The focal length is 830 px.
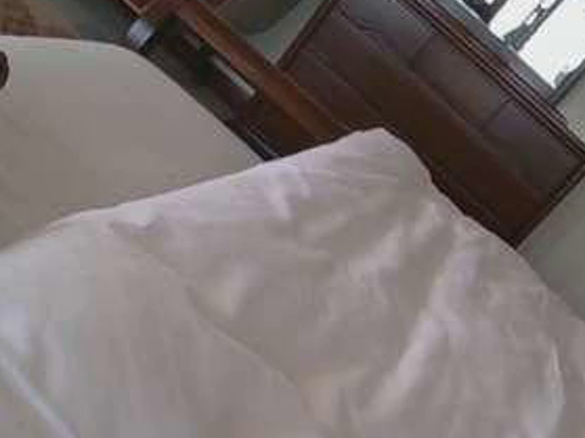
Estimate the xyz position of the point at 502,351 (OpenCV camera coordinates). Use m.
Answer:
(0.256, 0.161, 0.989)

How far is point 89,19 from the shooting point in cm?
320.2

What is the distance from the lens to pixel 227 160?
4.953 ft

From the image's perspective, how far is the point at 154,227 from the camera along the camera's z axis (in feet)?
1.949

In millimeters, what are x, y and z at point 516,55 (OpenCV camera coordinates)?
(910, -654, 3417)

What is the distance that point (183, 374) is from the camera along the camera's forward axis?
0.460 metres

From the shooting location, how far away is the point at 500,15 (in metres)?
3.407

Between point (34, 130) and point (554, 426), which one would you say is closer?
point (554, 426)

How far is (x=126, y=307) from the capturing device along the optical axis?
0.462m

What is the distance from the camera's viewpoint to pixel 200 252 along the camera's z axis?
0.613 meters

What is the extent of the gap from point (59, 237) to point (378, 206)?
0.716 metres

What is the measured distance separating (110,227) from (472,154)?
104.66 inches

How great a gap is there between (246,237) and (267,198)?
0.501 ft

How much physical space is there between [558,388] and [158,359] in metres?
0.731

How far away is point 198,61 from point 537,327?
2.524 metres

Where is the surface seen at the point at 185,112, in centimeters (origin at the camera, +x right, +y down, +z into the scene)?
(-19.5, -19.3, 158.3)

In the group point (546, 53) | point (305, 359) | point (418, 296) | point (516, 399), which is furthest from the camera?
point (546, 53)

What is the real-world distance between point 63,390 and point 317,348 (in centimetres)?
30.9

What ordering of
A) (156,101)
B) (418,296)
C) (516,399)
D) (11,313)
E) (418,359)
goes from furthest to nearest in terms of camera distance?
(156,101) → (418,296) → (516,399) → (418,359) → (11,313)

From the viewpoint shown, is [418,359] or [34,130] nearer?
[418,359]

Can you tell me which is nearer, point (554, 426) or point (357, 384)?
point (357, 384)

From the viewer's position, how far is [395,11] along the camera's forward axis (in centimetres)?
307.4

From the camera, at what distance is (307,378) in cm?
61.2
